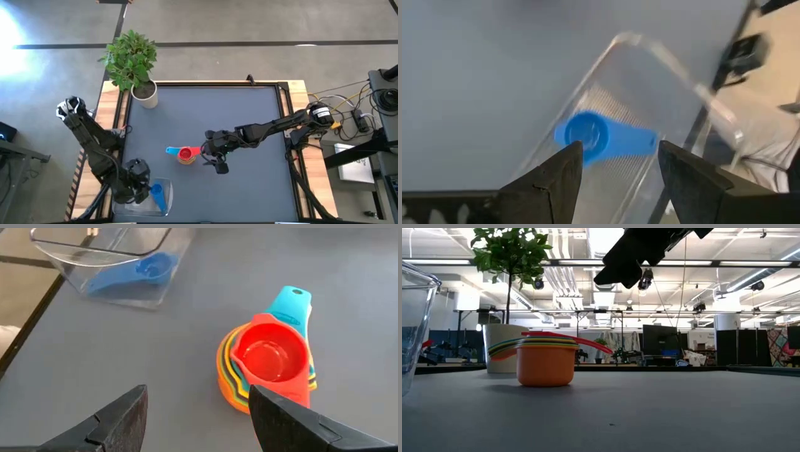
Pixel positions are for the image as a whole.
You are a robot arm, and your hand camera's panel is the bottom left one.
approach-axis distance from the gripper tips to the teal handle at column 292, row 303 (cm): 13.9
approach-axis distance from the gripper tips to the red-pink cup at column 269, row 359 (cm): 10.7
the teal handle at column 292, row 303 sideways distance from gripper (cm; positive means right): 9.5
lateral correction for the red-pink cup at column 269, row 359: right
